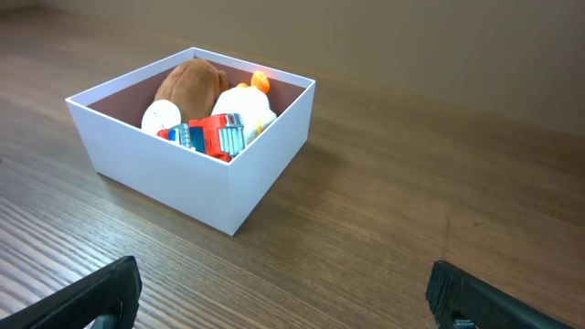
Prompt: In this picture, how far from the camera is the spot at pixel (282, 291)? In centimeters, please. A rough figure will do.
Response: 25 centimeters

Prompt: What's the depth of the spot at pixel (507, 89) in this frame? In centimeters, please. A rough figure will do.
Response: 51 centimeters

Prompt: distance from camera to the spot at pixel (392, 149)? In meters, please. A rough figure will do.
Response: 0.43 meters

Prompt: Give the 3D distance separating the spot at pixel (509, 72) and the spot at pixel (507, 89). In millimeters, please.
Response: 29 millimeters

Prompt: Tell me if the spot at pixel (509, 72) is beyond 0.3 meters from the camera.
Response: yes

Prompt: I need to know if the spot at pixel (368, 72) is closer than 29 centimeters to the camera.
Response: no

